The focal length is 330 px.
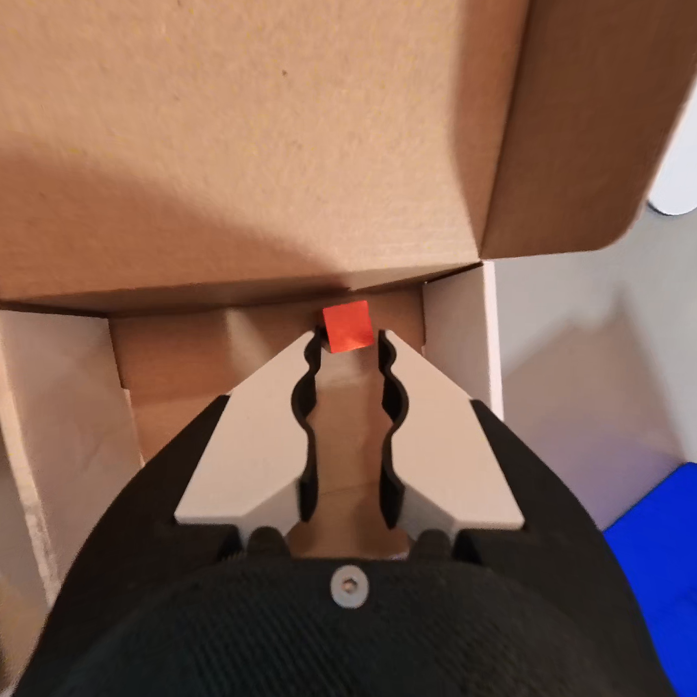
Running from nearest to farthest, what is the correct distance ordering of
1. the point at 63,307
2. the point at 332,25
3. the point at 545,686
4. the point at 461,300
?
the point at 545,686 < the point at 332,25 < the point at 63,307 < the point at 461,300

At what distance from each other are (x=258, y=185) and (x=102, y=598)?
0.093 m

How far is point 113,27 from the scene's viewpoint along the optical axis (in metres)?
0.071

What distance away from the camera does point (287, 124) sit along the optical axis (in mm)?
85

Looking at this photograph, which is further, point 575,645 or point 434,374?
point 434,374

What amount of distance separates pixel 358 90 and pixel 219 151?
38 millimetres

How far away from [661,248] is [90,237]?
0.941 ft

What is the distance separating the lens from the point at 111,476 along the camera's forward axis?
0.124 metres

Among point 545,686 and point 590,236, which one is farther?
point 590,236

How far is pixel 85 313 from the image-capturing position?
12.0 centimetres

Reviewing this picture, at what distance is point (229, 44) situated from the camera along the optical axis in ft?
0.250

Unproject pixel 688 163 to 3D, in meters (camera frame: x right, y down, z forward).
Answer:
(0.202, -0.109, 0.197)

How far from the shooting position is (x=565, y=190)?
0.275 ft

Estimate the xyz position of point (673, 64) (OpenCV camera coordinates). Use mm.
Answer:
(60, -52, 62)

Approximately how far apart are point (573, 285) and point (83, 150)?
0.224 metres

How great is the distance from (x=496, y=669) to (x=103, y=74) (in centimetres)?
12.9

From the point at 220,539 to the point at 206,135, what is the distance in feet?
0.299

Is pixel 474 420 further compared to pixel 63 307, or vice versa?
pixel 63 307

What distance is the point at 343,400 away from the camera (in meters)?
0.166

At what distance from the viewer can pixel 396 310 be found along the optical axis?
0.168m

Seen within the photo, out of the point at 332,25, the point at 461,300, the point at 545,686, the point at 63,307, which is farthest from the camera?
the point at 461,300

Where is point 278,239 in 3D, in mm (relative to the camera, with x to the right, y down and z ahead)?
(-20, -31, 97)

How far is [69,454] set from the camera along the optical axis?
0.105 m
